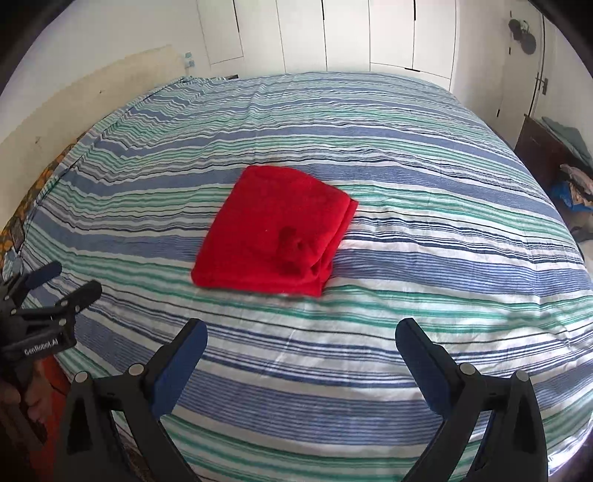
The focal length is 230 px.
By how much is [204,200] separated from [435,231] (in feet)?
1.33

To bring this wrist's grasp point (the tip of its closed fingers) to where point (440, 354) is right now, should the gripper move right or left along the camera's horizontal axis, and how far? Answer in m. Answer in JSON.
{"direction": "right", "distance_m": 0.054}

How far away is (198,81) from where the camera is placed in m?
1.15

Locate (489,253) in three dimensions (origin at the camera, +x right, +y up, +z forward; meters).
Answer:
(0.296, 0.000, 0.262)

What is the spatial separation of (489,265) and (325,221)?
0.26 meters

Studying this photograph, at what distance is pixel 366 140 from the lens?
0.47 m

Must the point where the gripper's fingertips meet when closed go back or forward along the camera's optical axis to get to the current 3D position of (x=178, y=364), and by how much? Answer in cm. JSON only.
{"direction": "back", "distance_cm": 5.6}

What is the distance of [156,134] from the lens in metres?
0.70

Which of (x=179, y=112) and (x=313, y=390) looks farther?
(x=179, y=112)

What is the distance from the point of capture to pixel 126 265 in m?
0.33

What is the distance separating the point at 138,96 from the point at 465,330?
5.197ft

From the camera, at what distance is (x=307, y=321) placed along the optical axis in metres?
0.25

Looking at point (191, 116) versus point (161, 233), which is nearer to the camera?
point (161, 233)

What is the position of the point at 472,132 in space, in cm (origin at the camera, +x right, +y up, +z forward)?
(58.7, 40.9, 52.1)

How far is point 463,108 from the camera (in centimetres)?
70.8

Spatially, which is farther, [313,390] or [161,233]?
[161,233]

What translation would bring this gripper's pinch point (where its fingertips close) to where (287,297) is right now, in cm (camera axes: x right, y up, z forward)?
(-1.5, -1.5, 13.8)

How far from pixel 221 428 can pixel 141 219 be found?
1.416 ft

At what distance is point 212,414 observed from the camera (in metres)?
0.18

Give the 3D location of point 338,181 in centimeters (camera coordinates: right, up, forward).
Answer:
(7.1, 12.9, 38.9)

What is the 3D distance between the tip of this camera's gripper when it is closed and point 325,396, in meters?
0.12

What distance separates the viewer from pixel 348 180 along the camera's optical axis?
0.39 metres

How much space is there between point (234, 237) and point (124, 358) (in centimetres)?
24.0

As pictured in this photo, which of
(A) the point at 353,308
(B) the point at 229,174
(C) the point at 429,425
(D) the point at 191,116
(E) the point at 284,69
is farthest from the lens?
(E) the point at 284,69

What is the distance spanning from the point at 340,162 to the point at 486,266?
33.0 centimetres

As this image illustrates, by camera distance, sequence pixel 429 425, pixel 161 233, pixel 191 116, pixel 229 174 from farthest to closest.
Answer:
pixel 191 116
pixel 229 174
pixel 161 233
pixel 429 425

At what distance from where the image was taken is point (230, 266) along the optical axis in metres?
0.28
